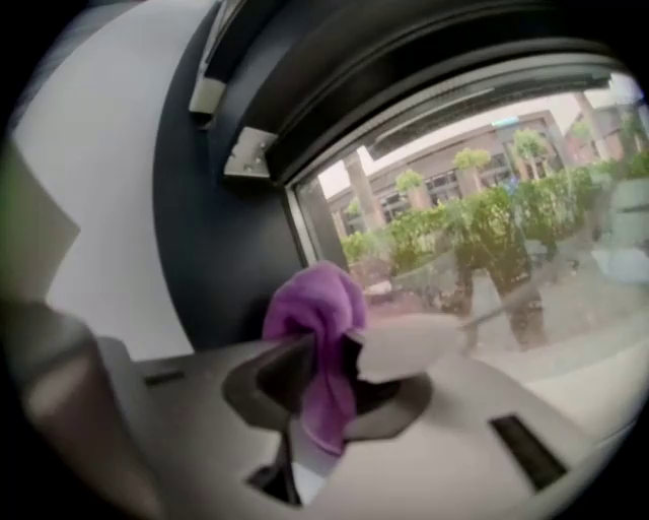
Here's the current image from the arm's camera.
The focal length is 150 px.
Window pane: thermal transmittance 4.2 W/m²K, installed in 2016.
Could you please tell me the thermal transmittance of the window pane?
4.2 W/m²K
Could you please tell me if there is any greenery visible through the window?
Yes, there is.
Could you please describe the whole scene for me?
A wrist or gripper camera with a round, wide-angle view looks along a pale surface beside a dark-framed window. A soft item hangs near the gripper in the foreground. Through the glass there are green plants and a building, along with some reflections.
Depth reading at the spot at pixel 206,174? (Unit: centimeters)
approximately 9.1cm
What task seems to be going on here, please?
It looks as though a purple cloth is being used to wipe the area by the window.
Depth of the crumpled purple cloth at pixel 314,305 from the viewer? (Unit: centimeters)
approximately 10.2cm
